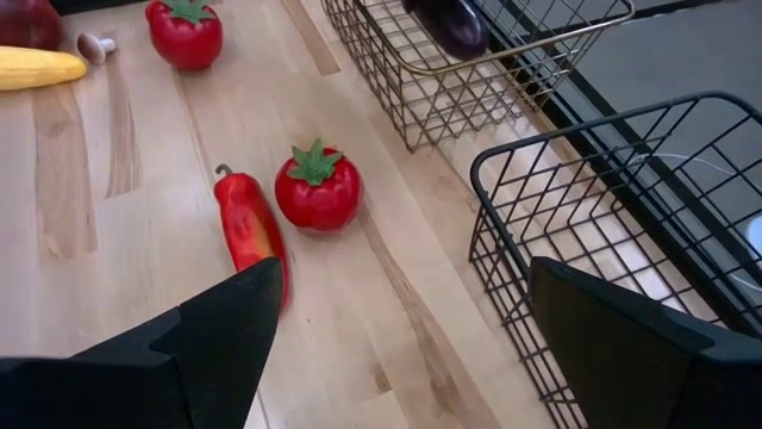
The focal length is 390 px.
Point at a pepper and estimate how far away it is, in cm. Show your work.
Position in the image: (250, 232)
Opposite edges: (227, 246), (279, 229)
Apparent size = sqrt((279 - 227)^2 + (246 - 229)^2) = 55 px
True size: about 4.3 cm
Distance from the camera = focal length * true size / apparent size = 390 * 4.3 / 55 = 30.5 cm
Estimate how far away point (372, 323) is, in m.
0.298
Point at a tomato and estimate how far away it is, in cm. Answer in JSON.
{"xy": [318, 188], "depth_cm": 28.4}
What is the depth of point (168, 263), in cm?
31.1
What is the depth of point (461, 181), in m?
0.371
